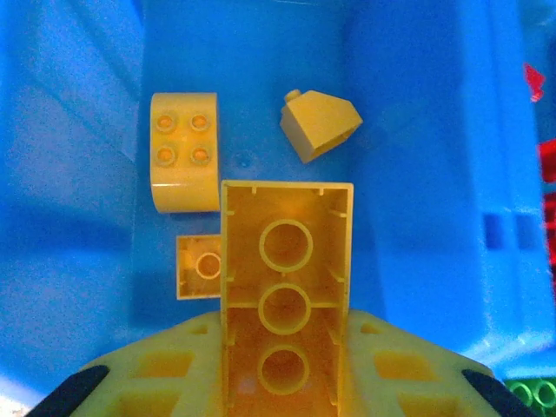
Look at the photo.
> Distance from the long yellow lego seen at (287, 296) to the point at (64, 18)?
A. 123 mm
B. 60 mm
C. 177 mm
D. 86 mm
A
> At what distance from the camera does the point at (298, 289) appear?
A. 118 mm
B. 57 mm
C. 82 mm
C
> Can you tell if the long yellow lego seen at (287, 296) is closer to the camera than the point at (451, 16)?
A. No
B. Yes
B
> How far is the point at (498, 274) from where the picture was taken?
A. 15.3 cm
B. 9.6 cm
B
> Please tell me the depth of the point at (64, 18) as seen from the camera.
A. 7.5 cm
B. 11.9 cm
B
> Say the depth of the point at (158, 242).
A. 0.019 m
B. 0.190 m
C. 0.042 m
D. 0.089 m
B
